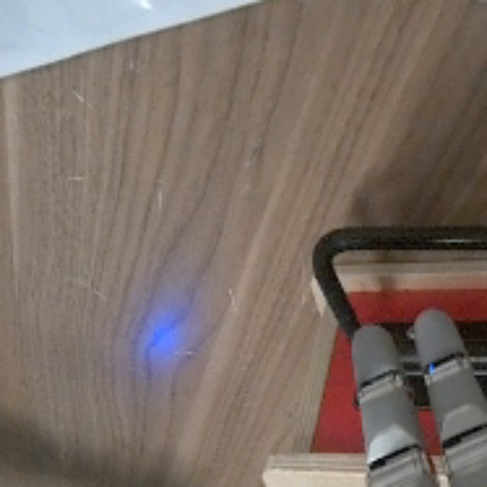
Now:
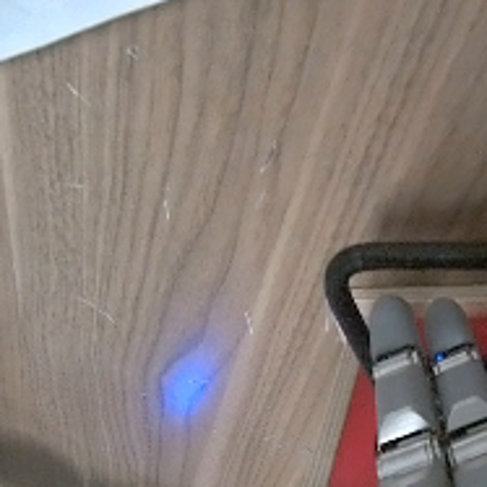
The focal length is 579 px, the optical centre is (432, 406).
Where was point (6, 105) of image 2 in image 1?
[16, 109]
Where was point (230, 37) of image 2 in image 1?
[221, 56]
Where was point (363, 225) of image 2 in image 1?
[335, 210]
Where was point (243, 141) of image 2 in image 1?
[230, 141]
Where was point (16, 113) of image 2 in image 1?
[25, 116]
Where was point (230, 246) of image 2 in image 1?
[217, 230]
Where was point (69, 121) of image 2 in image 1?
[73, 123]
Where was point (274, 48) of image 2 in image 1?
[259, 65]
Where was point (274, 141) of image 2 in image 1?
[258, 141]
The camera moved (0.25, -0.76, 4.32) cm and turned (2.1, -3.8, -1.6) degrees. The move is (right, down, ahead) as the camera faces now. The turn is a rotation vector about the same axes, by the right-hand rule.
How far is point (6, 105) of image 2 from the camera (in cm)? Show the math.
In image 1: (16, 109)
Lens distortion: small, but non-square pixels can throw off triangulation
Depth: about 20.8 cm
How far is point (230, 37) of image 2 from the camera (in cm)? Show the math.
In image 1: (221, 56)
Lens distortion: small, but non-square pixels can throw off triangulation
Depth: about 17.8 cm
